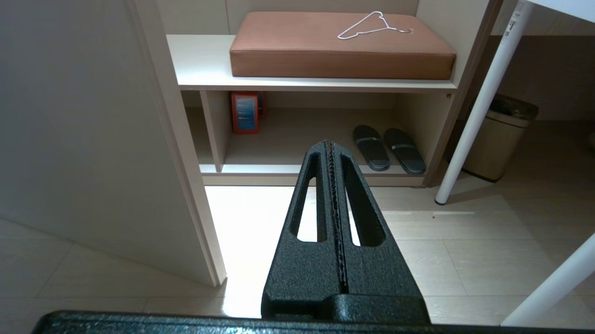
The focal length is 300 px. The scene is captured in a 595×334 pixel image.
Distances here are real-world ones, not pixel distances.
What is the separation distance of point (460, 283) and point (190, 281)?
31.72 inches

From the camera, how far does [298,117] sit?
1.463 meters

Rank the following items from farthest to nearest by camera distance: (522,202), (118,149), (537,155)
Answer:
(537,155) > (522,202) > (118,149)

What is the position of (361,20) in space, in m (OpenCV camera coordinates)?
(0.250, -0.560, 1.141)

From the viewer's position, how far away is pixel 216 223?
3.477 ft

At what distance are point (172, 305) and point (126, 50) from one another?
695 mm

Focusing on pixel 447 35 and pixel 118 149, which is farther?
pixel 447 35

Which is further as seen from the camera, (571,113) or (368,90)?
(571,113)

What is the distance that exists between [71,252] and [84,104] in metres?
0.657

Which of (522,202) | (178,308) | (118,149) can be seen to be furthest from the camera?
(522,202)

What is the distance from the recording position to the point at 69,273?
2.975 ft

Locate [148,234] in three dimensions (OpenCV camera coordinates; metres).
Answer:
(-0.389, 0.176, 0.787)

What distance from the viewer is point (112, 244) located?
2.969ft

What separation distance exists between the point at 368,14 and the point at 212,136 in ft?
2.606

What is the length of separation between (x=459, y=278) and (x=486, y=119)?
61.0 cm

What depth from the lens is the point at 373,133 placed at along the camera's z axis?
4.381 feet

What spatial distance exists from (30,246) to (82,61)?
837 millimetres

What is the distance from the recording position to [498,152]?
1.162 meters

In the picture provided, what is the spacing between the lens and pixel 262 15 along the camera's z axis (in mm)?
1173

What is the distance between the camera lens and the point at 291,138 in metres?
1.346

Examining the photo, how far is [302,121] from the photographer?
1.443 metres

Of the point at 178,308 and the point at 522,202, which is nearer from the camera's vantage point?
the point at 178,308

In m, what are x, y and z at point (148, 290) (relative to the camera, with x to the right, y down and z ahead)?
(-0.431, 0.360, 0.870)
